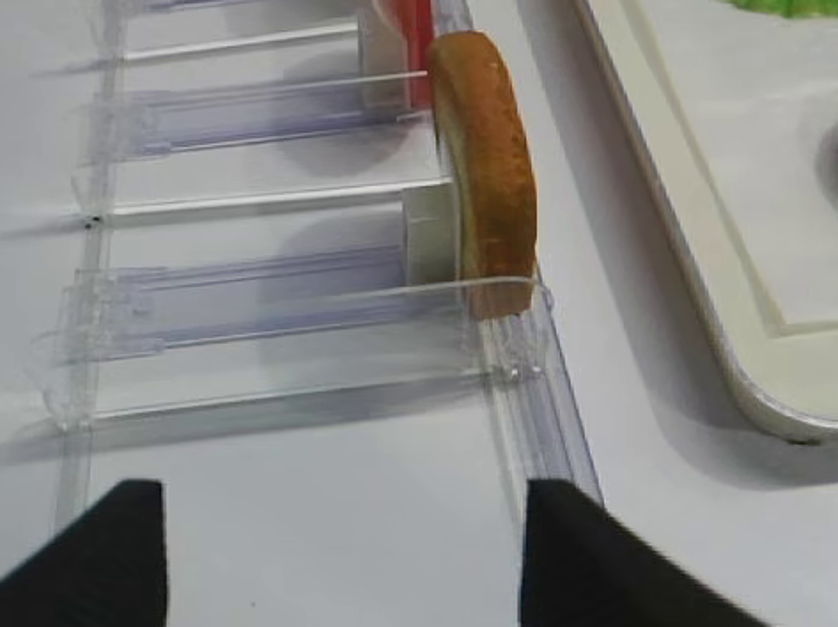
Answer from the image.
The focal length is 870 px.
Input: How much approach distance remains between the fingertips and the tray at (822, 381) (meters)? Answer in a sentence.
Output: The remaining forward travel before the fingers are even with the tray at (822, 381) is 0.18 meters.
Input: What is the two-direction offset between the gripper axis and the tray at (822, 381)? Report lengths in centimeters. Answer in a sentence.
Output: To center the tray at (822, 381) on the tool axis, the gripper moves 17 centimeters right and 6 centimeters down.
